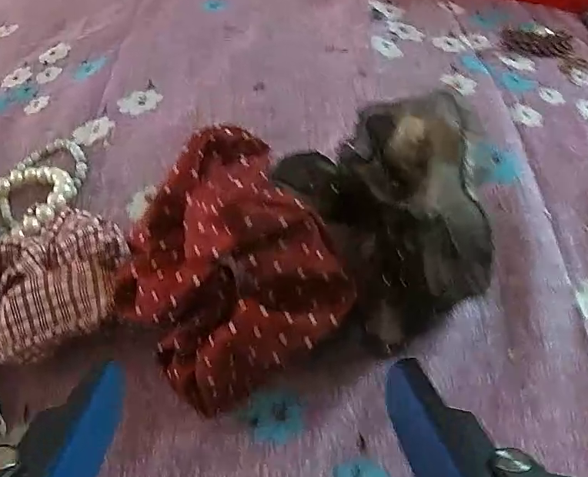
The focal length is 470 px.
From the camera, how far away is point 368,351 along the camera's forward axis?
0.18 metres

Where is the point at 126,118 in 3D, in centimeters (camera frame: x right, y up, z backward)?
(-10.0, 7.3, -26.6)

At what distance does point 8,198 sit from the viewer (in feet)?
0.79

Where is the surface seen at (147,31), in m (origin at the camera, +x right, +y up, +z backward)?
(-0.108, 0.157, -0.319)

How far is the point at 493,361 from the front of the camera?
0.17 metres

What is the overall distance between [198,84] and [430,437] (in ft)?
0.82

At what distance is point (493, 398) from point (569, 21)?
1.006 ft

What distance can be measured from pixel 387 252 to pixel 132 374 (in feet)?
0.37

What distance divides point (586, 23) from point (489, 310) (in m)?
0.28

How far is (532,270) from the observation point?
19.4cm

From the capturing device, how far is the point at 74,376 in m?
0.18

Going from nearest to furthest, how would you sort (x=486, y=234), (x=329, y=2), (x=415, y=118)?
1. (x=486, y=234)
2. (x=415, y=118)
3. (x=329, y=2)

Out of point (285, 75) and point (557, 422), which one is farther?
point (285, 75)

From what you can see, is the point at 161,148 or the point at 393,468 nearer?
the point at 393,468

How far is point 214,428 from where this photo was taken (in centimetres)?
16.7

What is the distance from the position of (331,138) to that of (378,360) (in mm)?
119

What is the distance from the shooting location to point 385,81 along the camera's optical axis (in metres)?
0.27

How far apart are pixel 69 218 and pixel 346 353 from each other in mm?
137

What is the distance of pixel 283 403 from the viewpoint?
0.17 meters

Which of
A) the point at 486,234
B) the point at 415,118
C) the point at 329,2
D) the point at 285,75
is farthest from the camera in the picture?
the point at 329,2

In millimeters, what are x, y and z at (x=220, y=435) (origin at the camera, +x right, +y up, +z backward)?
(-27, -74, -165)

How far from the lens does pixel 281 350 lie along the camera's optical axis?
0.14 metres
